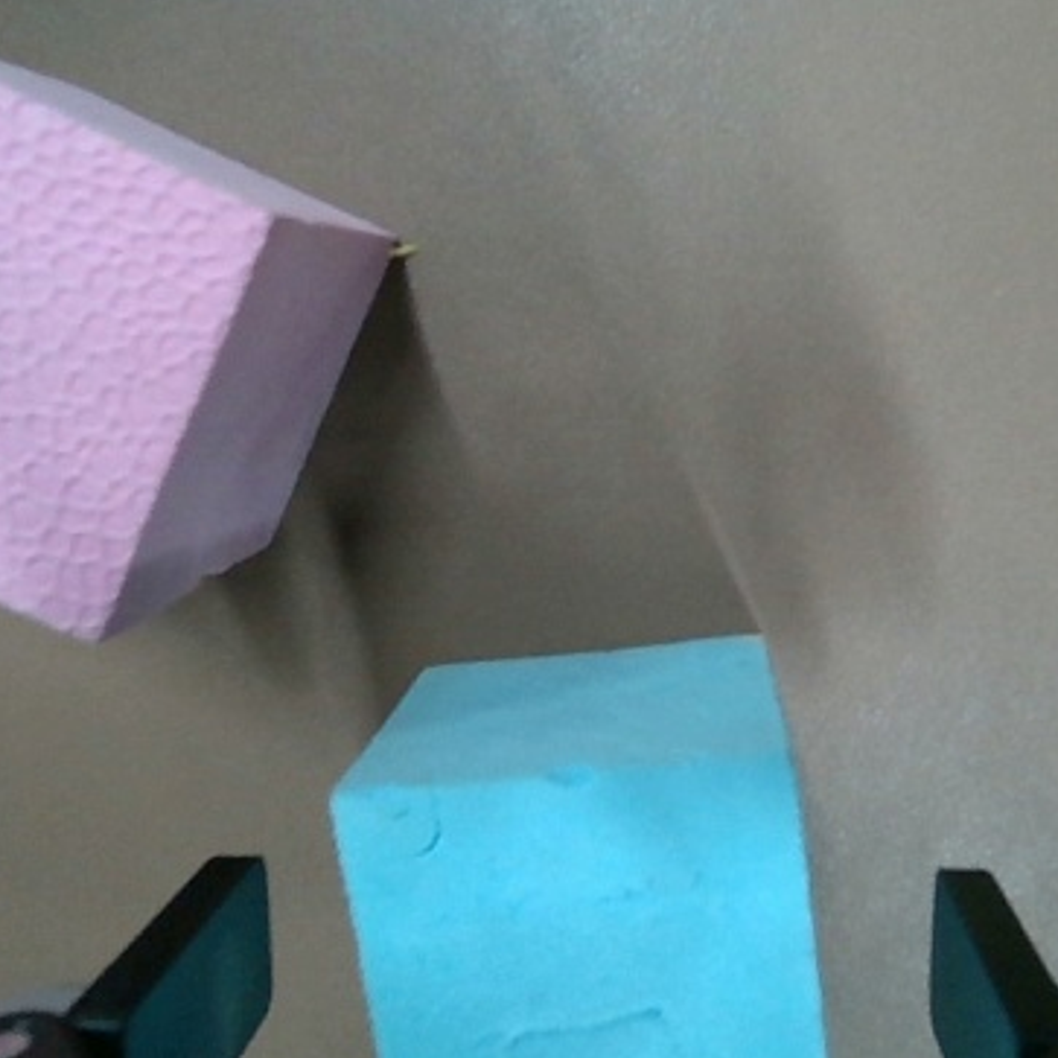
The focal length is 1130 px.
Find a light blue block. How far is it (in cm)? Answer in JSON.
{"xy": [569, 829], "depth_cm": 14.7}
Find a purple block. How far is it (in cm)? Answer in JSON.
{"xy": [39, 339], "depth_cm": 13.7}
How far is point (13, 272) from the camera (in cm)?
13.5
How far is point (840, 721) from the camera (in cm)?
20.5
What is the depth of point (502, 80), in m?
0.190
